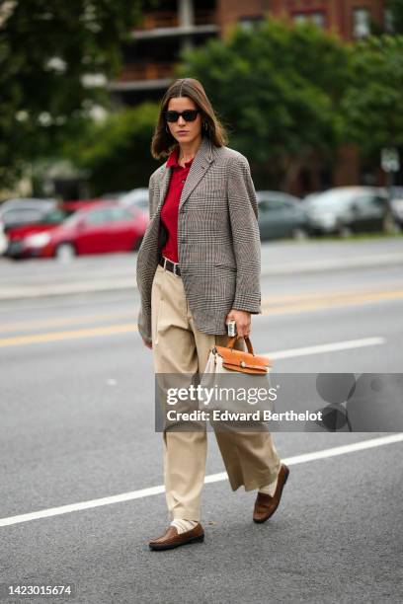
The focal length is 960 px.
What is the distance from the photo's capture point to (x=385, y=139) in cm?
3045

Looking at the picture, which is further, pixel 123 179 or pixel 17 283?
pixel 123 179

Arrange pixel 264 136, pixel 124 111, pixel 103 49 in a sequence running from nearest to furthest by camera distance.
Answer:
pixel 103 49, pixel 264 136, pixel 124 111

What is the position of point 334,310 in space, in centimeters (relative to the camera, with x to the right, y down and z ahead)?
(176, 11, 1271)

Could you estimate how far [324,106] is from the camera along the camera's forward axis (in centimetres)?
4441

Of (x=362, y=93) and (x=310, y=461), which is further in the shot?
(x=362, y=93)

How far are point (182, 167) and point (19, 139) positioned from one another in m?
24.7

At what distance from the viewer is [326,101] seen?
1746 inches

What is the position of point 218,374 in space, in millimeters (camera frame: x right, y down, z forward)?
(74, 311, 4117)

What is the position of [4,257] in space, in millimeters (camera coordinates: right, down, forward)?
(-5314, -1212, 25938)

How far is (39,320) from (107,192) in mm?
38661

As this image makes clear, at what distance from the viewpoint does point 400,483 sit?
5.17 m

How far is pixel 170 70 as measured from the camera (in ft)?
191

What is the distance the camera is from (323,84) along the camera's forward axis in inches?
1807

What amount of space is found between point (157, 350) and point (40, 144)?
86.0ft

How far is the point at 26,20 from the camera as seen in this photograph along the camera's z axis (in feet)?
90.4

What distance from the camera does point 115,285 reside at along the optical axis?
16.5m

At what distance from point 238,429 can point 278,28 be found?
139 ft

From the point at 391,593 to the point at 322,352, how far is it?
18.7ft

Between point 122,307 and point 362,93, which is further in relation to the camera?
point 362,93

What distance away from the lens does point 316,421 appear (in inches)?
257

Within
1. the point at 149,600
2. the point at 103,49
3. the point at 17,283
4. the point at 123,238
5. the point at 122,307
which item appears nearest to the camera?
the point at 149,600

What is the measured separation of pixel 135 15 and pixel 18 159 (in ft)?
18.6
